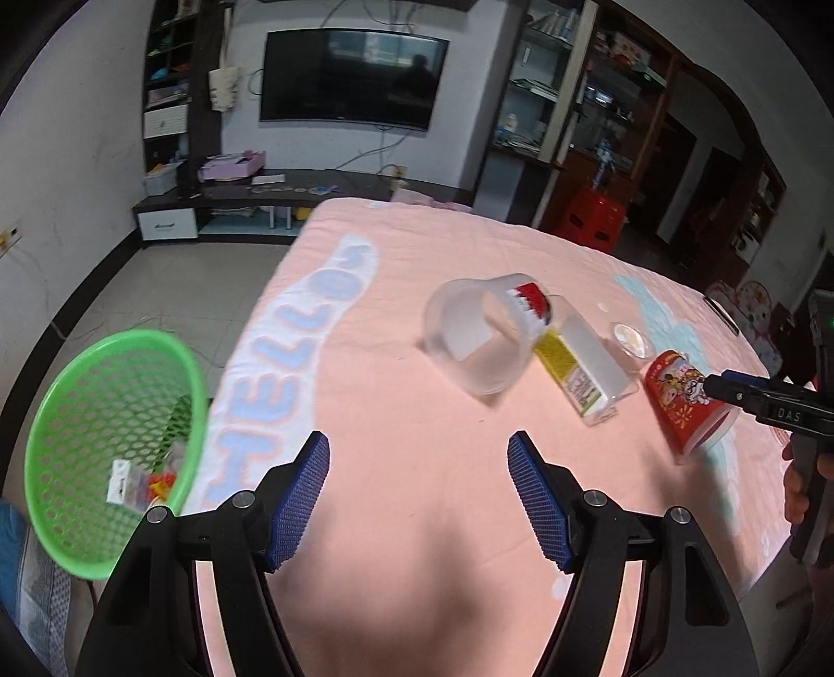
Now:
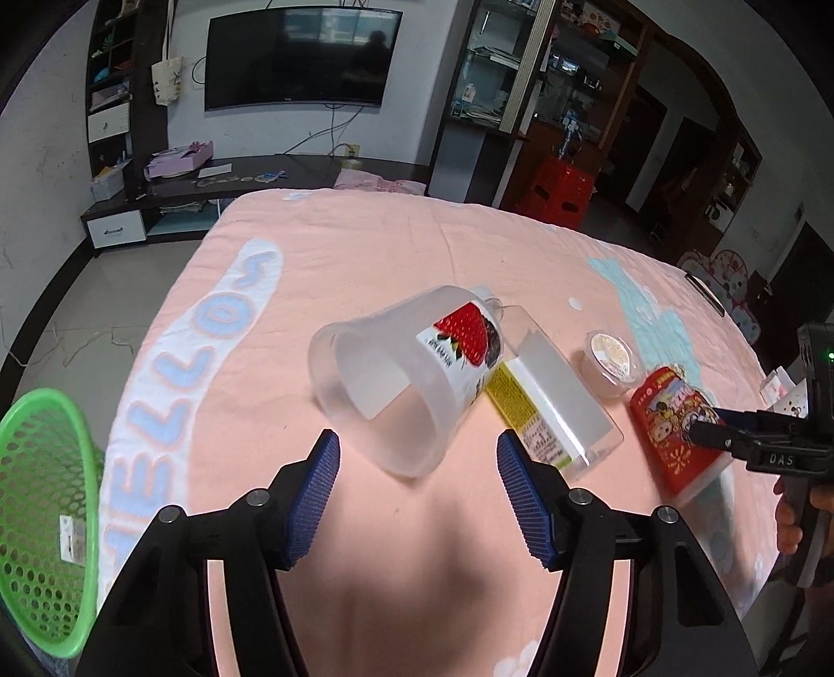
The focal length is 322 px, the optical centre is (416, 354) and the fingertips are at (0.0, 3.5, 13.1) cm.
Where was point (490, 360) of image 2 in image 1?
[546, 320]
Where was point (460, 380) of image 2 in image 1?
[532, 323]
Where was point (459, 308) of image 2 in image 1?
[526, 283]
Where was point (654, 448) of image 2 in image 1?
[664, 411]
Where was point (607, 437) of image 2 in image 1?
[628, 388]
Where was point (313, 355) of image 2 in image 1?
[427, 310]
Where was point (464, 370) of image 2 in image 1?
[535, 317]
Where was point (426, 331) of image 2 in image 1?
[511, 291]
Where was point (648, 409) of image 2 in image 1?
[658, 380]
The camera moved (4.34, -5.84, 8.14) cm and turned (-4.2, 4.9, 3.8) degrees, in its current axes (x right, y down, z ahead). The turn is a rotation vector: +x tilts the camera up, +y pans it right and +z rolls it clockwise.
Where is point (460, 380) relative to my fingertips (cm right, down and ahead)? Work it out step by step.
Same point in image 1: (532, 323)
Lens distortion: small
With the camera's turn undone = (532, 323) rotated by (4.2, -4.9, -3.8) degrees = (500, 293)
Shift in y = 293 − 380 = -87 px
Pixels from centre = 293 − 354 = -61 px
Depth = (focal length × move down − pixels from centre × move ahead) / shift = (322 × (-5.84) − (-61) × 8.14) / (-87) = (-1880.48 − (-496.54)) / (-87) = -1383.94 / (-87) = 15.9 cm
Right of the camera = (x − centre x) × depth / focal length = (460 − 416) × 15.9 / 322 = 2.2 cm
Down from the camera = (y − centre y) × depth / focal length = (380 − 354) × 15.9 / 322 = 1.3 cm
From the fingertips = (right, down, depth) − fingertips = (2.2, 1.3, 15.9) − (0.0, 3.5, 13.1) = (2.2, -2.2, 2.8) cm
Between the fingers? no
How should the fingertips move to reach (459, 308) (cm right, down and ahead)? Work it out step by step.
Same point in image 1: (526, 283)
Lens distortion: too large to triangulate
Depth ≈ 17.7 cm
Right of the camera = (x − centre x) × depth / focal length = (459 − 416) × 17.7 / 322 = 2.4 cm
Down from the camera = (y − centre y) × depth / focal length = (308 − 354) × 17.7 / 322 = -2.5 cm
From the fingertips = (right, down, depth) − fingertips = (2.4, -2.5, 17.7) − (0.0, 3.5, 13.1) = (2.4, -6.0, 4.6) cm
Between the fingers? no
